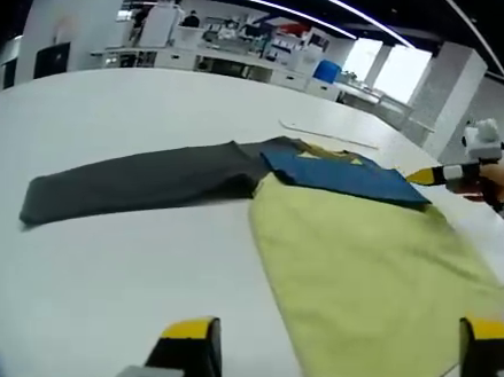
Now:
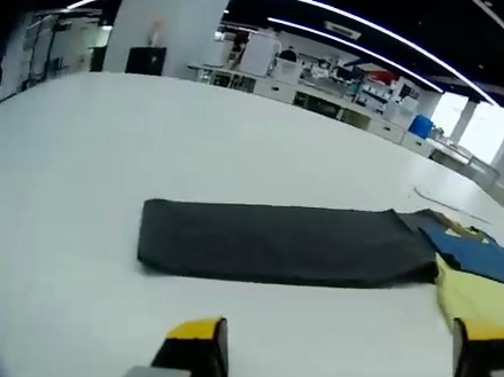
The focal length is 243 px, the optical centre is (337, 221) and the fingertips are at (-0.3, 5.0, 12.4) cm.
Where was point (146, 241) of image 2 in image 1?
[28, 207]
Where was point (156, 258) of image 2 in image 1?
[33, 217]
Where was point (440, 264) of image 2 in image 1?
[267, 179]
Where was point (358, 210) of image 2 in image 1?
[197, 146]
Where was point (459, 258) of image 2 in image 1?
[296, 173]
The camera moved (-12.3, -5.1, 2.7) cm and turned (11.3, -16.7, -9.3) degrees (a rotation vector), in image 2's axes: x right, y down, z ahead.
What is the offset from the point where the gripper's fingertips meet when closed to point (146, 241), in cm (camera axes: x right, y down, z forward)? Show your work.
Match in image 1: (28, 207)
Lens distortion: too large to triangulate
Estimated depth ≈ 14.0 cm
Right of the camera ≈ -14.3 cm
Down from the camera ≈ 1.5 cm
Offset = (right, down, depth) - fingertips = (-14.3, 1.5, 14.0) - (-0.3, 5.0, 12.4) = (-14.0, -3.5, 1.6) cm
Between the fingers? no
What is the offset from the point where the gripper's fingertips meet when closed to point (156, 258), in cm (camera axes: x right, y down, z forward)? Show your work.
Match in image 1: (33, 217)
Lens distortion: too large to triangulate
Estimated depth ≈ 13.7 cm
Right of the camera ≈ -12.9 cm
Down from the camera ≈ 2.7 cm
Offset = (right, down, depth) - fingertips = (-12.9, 2.7, 13.7) - (-0.3, 5.0, 12.4) = (-12.6, -2.3, 1.3) cm
Between the fingers? no
